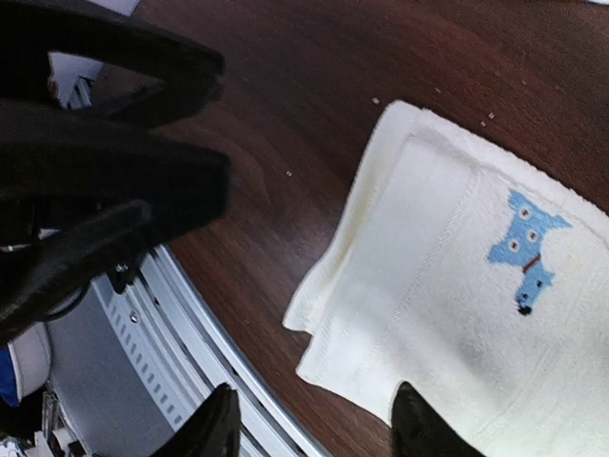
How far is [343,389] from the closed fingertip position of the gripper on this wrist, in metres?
0.078

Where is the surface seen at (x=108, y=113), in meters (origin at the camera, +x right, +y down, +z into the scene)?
(-0.060, -0.034, 0.079)

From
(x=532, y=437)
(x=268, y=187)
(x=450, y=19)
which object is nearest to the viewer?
(x=532, y=437)

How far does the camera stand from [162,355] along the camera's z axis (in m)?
0.234

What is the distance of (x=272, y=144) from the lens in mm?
185

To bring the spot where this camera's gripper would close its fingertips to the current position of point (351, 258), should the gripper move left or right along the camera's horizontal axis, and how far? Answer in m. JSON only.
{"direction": "right", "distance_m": 0.019}

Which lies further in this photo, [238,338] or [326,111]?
[238,338]

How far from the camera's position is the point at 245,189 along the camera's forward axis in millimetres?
194

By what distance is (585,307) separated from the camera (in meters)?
0.100

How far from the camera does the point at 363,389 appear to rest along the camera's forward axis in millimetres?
154

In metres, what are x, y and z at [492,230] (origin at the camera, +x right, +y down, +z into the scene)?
(0.077, 0.002, 0.121)

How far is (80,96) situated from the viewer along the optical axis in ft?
1.096

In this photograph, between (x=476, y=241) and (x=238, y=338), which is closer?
(x=476, y=241)

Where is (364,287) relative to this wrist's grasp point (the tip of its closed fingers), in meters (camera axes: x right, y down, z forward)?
(0.025, -0.026, 0.057)

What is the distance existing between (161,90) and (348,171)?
104 millimetres

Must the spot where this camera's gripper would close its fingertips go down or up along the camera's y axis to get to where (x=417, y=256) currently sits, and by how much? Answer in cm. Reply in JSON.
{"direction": "up", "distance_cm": 4.1}

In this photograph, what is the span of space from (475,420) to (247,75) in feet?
0.781

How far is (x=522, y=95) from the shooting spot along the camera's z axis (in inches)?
4.70

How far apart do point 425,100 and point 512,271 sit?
0.089 metres

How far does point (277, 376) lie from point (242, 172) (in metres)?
0.128

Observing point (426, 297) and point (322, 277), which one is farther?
point (322, 277)

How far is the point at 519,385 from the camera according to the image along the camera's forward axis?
0.110 meters

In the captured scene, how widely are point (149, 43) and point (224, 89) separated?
0.147 m

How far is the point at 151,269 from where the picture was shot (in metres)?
0.240

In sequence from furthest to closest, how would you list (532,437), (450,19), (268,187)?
(268,187)
(450,19)
(532,437)

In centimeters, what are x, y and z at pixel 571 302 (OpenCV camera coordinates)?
(11.1, 3.2, 10.3)

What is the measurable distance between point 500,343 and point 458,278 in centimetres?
3.6
